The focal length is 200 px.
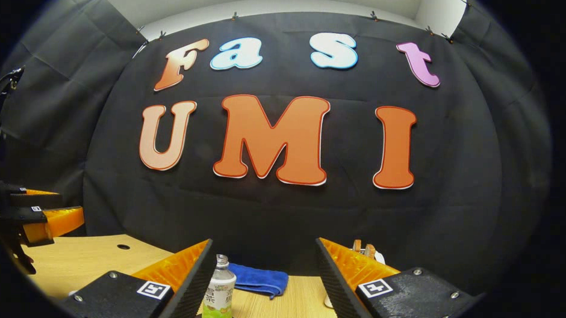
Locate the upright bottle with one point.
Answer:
(219, 300)

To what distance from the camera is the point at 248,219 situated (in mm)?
518

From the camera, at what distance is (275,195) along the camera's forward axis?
20.20 inches

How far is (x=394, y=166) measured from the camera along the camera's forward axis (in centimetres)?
47.7

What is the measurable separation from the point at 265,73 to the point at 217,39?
38.0cm

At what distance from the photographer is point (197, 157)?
562mm

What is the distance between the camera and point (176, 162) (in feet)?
1.869

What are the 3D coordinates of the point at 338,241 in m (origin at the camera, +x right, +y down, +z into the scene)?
(0.160, 0.262, 0.482)

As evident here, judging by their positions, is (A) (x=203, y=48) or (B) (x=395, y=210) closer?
(B) (x=395, y=210)

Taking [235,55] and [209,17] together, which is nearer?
[235,55]

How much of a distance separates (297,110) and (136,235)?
834mm

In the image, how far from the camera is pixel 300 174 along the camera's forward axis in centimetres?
50.5

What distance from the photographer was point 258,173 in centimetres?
51.9

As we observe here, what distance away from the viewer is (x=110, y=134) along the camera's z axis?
60.7 cm

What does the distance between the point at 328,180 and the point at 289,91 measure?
31.8 centimetres

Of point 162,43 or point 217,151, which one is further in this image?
point 162,43

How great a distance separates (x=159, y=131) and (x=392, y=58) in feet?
3.068

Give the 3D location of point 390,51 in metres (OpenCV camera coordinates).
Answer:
(0.439, -0.473, 0.559)
